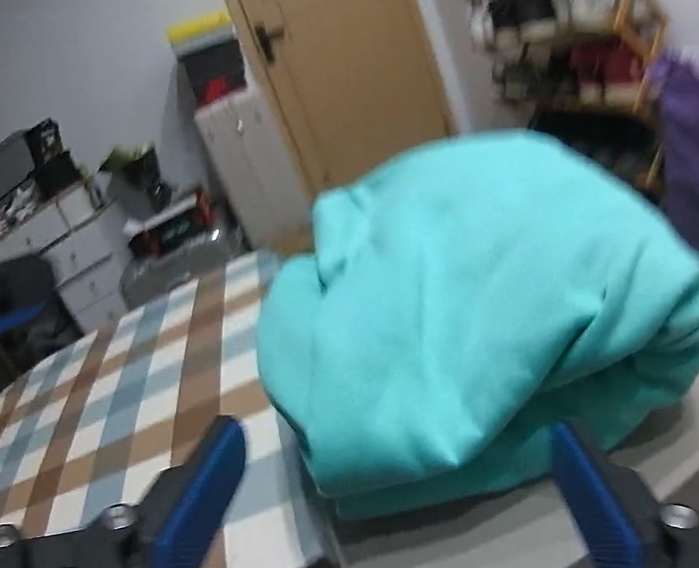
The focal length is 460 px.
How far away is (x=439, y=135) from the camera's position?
2.227 meters

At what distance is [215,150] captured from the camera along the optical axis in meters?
1.561

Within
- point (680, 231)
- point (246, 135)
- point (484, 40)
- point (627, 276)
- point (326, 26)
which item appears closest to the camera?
point (627, 276)

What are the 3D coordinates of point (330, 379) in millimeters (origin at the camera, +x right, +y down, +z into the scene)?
(-9, 42, 199)

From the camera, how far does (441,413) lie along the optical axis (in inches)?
6.99

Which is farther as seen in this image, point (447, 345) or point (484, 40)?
point (484, 40)

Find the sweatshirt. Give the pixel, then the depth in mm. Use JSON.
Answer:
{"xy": [482, 318], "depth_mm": 187}

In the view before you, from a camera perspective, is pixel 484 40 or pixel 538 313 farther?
pixel 484 40

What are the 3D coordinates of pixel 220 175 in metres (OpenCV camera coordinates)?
(-0.478, -0.394, 1.599)

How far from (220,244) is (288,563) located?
1343mm

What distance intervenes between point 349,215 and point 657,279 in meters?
0.266

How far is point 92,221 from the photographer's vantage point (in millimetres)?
1589

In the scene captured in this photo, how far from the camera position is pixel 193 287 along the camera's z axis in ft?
2.616

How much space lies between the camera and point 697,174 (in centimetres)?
72.0

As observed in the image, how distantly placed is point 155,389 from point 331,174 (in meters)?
1.801

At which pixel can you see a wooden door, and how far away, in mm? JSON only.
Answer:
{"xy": [312, 29], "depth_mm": 1907}

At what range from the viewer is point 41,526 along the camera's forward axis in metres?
0.358

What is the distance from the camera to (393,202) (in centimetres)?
31.0

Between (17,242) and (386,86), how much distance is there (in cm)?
181.3
